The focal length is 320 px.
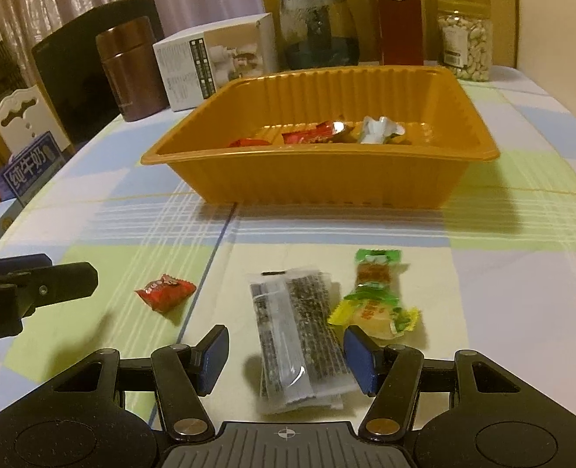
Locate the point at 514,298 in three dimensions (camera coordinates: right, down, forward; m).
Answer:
(0.140, 0.038, 0.165)

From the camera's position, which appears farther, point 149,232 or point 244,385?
point 149,232

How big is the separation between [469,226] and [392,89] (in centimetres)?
19.6

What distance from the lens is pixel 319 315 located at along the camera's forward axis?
0.145 meters

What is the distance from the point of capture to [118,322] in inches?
8.25

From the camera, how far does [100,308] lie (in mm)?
223

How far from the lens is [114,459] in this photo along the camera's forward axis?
4.1 cm

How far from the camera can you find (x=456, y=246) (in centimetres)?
20.5

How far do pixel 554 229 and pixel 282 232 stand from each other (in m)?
0.220

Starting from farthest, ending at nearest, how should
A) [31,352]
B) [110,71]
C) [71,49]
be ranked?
[71,49], [110,71], [31,352]

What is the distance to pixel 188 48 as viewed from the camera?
1.471 ft

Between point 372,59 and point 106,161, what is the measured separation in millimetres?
507

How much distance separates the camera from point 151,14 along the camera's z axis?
78.5 cm

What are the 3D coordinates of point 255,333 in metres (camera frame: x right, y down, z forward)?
(-0.019, 0.058, 0.187)

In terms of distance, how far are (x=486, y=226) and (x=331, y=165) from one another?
0.125 meters

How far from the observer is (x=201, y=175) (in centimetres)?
26.1

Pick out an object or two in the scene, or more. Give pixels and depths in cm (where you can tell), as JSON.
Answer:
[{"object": "small red candy", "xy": [165, 292], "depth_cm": 20.8}, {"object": "orange tray", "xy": [322, 179], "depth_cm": 23.4}, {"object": "clear seaweed packet", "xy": [300, 336]}, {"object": "green-yellow snack", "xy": [375, 301], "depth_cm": 17.2}]

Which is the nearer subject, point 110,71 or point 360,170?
point 360,170
